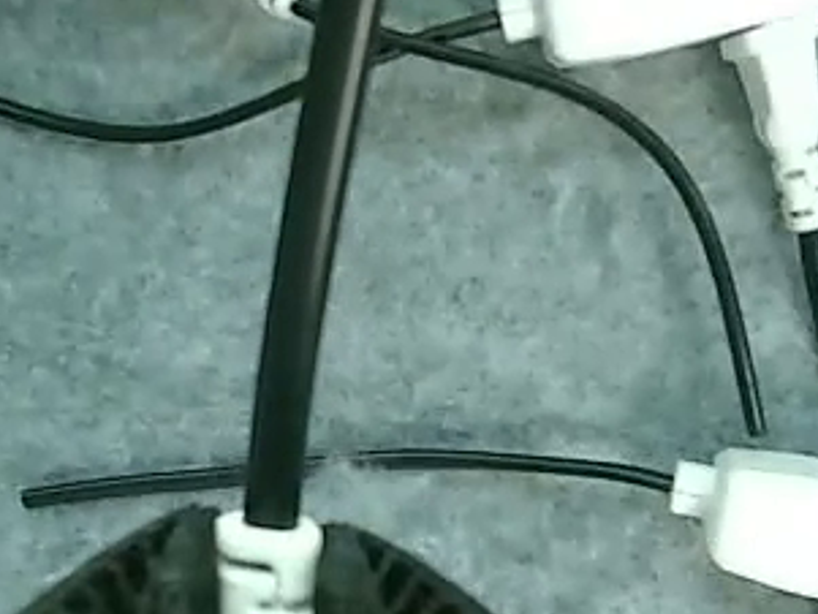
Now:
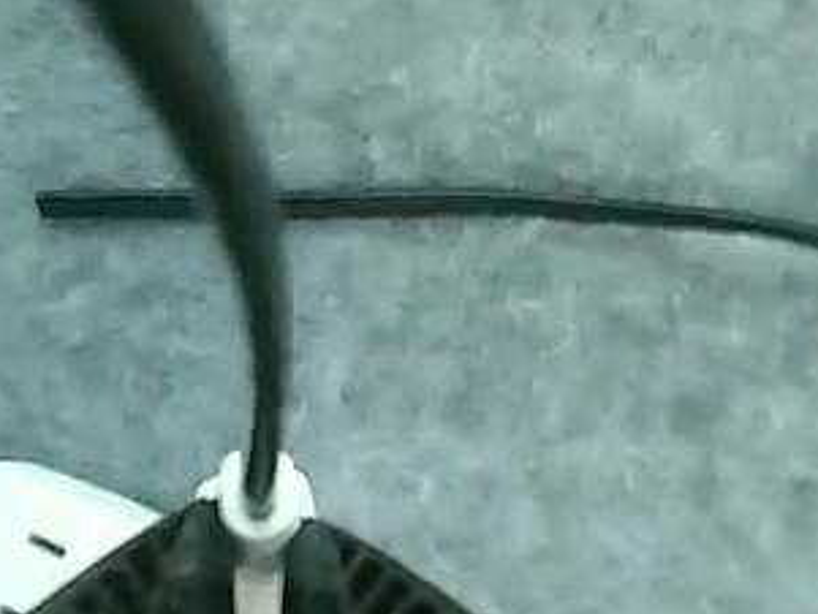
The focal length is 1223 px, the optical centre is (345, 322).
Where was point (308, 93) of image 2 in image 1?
[227, 381]
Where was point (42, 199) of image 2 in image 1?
[24, 493]
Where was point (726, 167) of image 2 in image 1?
[570, 408]
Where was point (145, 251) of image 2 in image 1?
[114, 524]
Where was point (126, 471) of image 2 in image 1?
out of view
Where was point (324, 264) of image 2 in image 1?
hidden
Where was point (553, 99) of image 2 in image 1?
[425, 366]
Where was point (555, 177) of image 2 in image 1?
[437, 430]
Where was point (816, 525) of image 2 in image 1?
out of view
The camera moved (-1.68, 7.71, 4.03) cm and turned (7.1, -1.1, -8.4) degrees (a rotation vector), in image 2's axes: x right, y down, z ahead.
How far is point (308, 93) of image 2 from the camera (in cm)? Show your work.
In image 1: (227, 381)
Lens distortion: small
Without the rotation = (227, 381) rotated by (-7.1, 1.1, 8.4) degrees = (231, 517)
Disparity in y = 517 - 93 = 424 px
Pixels from centre = 517 - 322 = 195 px
Depth = (focal length * move down - pixels from centre * move ahead) / disparity = (1223 * 7.71 - 195 * 4.03) / 424 = (9429.33 - 785.85) / 424 = 8643.48 / 424 = 20.4 cm
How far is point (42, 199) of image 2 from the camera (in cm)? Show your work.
In image 1: (24, 493)
Lens distortion: small
Without the rotation = (24, 493) rotated by (-7.1, 1.1, 8.4) degrees = (9, 601)
Disparity in y = 601 - 199 = 402 px
Pixels from centre = 601 - 322 = 279 px
Depth = (focal length * move down - pixels from centre * move ahead) / disparity = (1223 * 7.71 - 279 * 4.03) / 402 = (9429.33 - 1124.37) / 402 = 8304.96 / 402 = 20.7 cm
